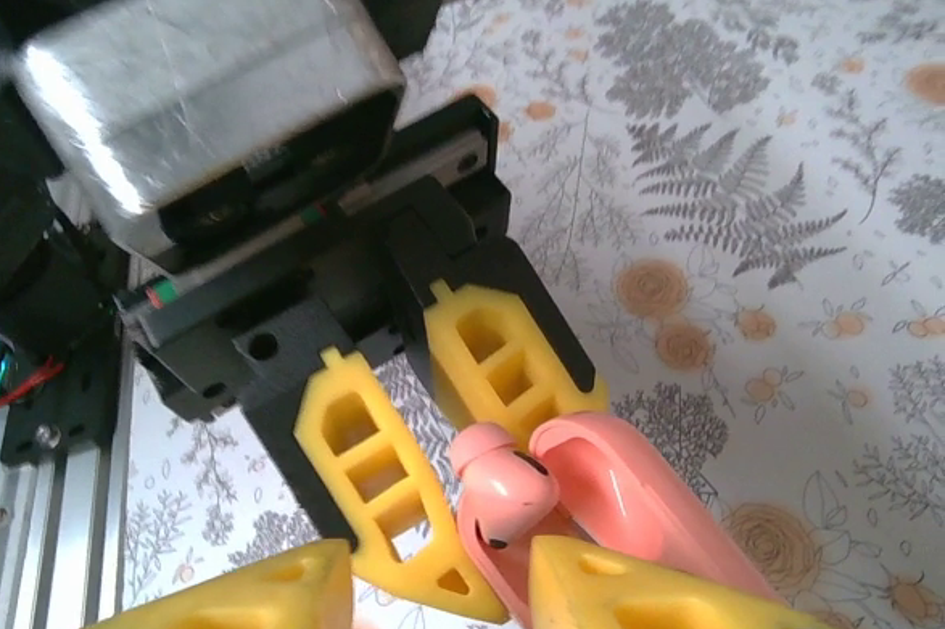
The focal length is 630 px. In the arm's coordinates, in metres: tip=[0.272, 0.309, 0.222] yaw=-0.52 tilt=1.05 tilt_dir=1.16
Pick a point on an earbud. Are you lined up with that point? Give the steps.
Earbud: pixel (511, 489)
Spot straight below the gripper: (472, 608)
Gap right in the picture ≈ 0.010 m
Gap up in the picture ≈ 0.014 m
Picture right, in the arm's axes = (cos(yaw), sin(yaw)) = (cos(-0.52), sin(-0.52)) = (0.868, -0.497)
Picture up, in the arm's axes = (-sin(yaw), cos(yaw)) = (0.497, 0.868)
Move = gap right × picture right + gap up × picture up = 0.010 × (0.868, -0.497) + 0.014 × (0.497, 0.868) = (0.016, 0.007) m
Goal = tip + move = (0.272, 0.309) + (0.016, 0.007) = (0.288, 0.316) m
Distance to move = √(0.016² + 0.007²) = 0.017 m
Lined up (within 0.02 m)? 0.017 < 0.02, so yes
